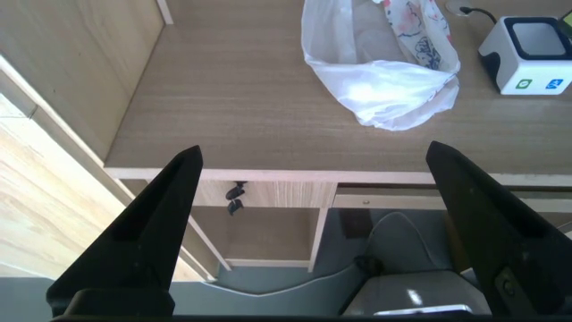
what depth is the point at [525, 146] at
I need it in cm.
41.1 centimeters
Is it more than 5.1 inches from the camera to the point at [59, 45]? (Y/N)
Y
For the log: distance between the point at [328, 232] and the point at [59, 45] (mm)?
920 millimeters
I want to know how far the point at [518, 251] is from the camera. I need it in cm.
7.9 centimeters
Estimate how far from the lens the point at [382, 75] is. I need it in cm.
36.6 centimeters
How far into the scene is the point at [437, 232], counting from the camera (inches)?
41.6 inches
